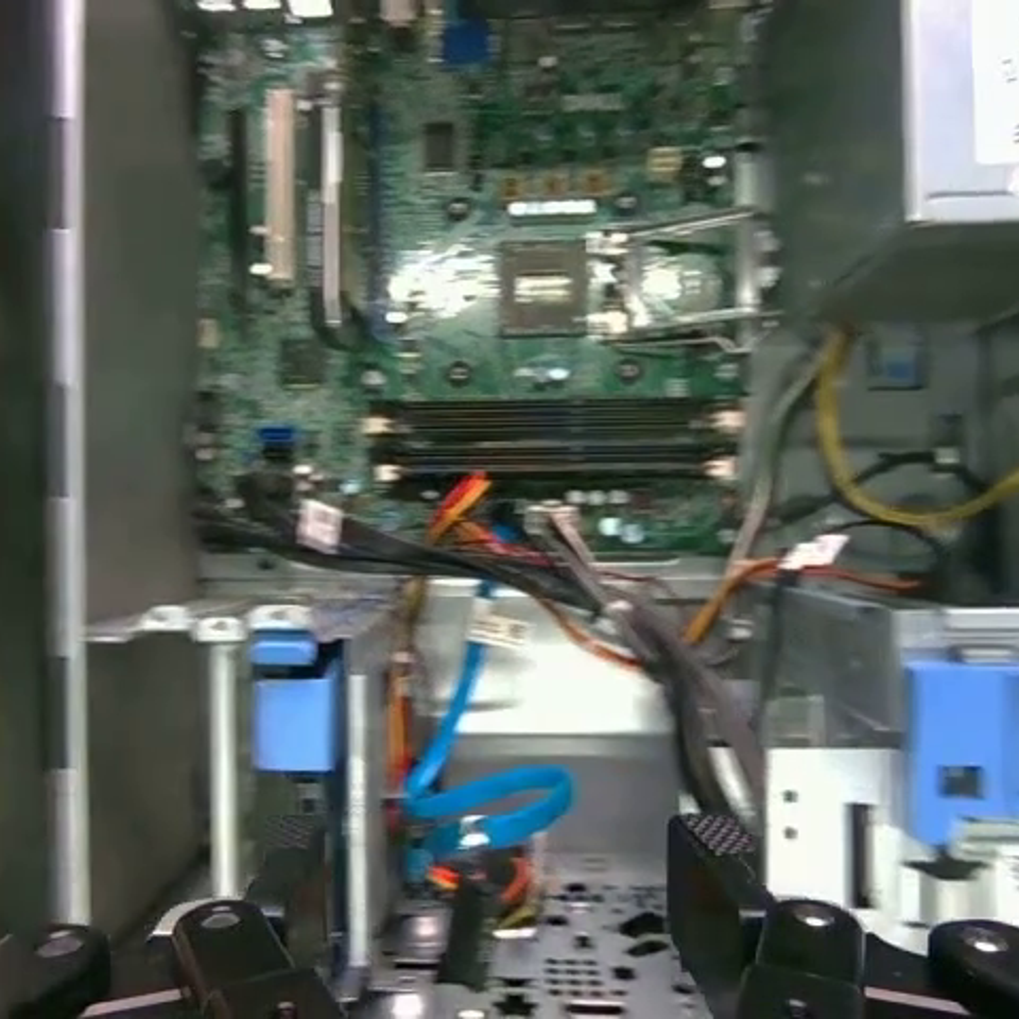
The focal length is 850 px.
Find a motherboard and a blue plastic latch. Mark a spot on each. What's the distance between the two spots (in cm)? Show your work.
Motherboard: pixel (480, 234), depth: about 37.9 cm
Blue plastic latch: pixel (1013, 741), depth: about 21.4 cm
Offset in the image plane: about 22.6 cm
Depth offset = 37.9 - 21.4 = 16.5 cm
Straight-line distance = sqrt(offset in the image plane^2 + depth offset^2) = sqrt(22.6^2 + 16.5^2) = 28.0 cm
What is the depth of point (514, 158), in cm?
37.8
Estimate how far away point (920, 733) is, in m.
0.216
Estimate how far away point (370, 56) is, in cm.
38.2
